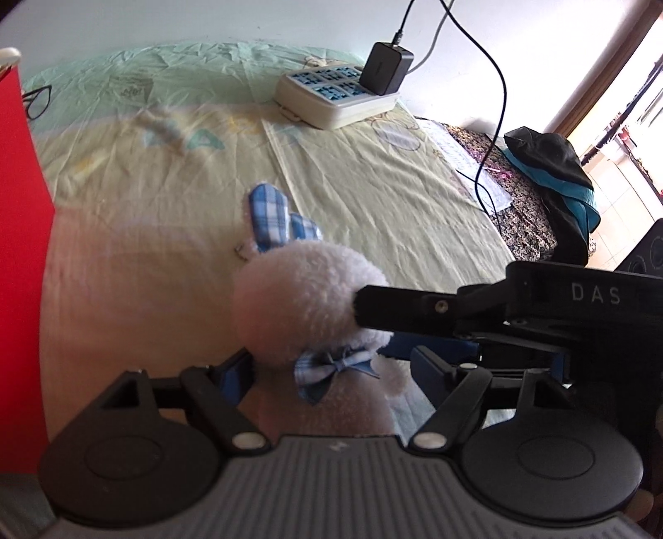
Query: How far into the scene is pixel 517,200, counting from the camera? Tell me briefly.
Result: Estimated at 27.0 in.
Query: Using depth, how far is pixel 187,66 from pixel 489,58? Tell me briefly.
Result: 14.9 in
Query: pixel 489,58 further than 5 in from cam
(yes/no)
Result: Yes.
Query: Taking depth into account, what's the distance between pixel 112,309 and pixel 517,200? Tell me briefly.
Result: I'd say 32.5 in.
Query: Out of pixel 112,309 and pixel 187,66, which is closer in? Tell me briefly.
Result: It looks like pixel 112,309 is nearer.
Query: In terms of depth, which comes first from the camera: pixel 199,172 or pixel 434,57? Tell me briefly.
Result: It's pixel 199,172.
Query: From where this photo was taken, how far away is pixel 475,54? Tell me briefly.
Result: That's 22.5 in.
Query: how far apart pixel 434,57 and pixel 475,54
Tell me briefly.
Result: Looks like 4.9 in.
